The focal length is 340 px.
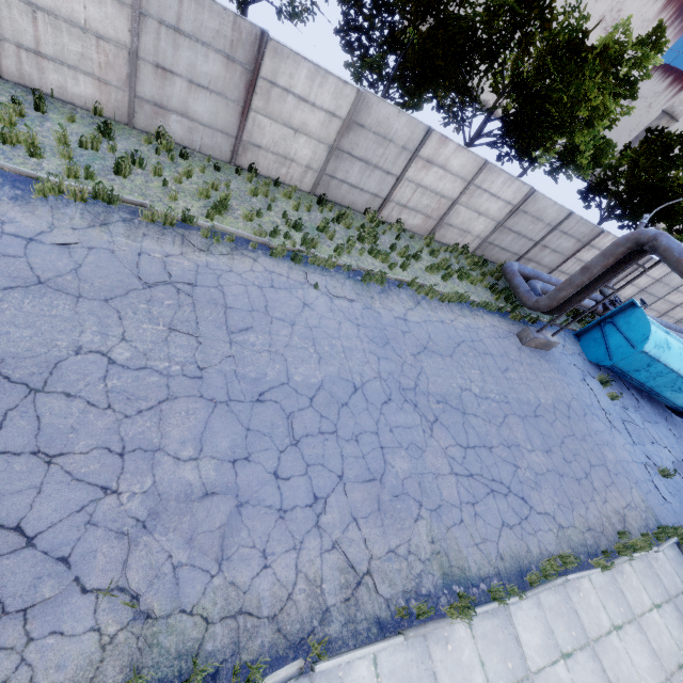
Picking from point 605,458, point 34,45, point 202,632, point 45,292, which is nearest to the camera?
point 202,632

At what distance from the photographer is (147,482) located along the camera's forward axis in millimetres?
4977

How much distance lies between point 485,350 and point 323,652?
31.9ft

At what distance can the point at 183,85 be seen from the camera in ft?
31.1

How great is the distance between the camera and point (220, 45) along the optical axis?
29.4 ft

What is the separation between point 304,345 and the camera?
8062 mm

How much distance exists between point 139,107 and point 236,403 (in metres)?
9.29

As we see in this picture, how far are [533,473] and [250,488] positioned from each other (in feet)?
24.9

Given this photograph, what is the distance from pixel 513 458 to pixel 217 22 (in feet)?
44.6

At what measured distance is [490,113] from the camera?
50.4ft

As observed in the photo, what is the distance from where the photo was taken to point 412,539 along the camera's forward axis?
6383 millimetres

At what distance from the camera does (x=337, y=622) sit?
16.5 feet

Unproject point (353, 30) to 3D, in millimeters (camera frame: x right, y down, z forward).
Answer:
(464, -11750, 12898)

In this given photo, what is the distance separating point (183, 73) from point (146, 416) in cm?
937

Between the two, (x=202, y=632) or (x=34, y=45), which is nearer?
(x=202, y=632)

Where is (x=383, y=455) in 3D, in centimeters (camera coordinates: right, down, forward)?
(89, 241, 723)

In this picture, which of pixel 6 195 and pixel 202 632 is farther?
pixel 6 195

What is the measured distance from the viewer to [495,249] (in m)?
16.9

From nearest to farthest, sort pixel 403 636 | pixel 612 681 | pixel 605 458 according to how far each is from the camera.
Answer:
pixel 403 636, pixel 612 681, pixel 605 458

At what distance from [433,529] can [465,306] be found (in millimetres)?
8768

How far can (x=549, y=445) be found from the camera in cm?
1026

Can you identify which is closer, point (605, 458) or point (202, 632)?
point (202, 632)

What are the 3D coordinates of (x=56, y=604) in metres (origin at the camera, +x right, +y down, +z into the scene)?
(-3.24, 2.98, 3.88)
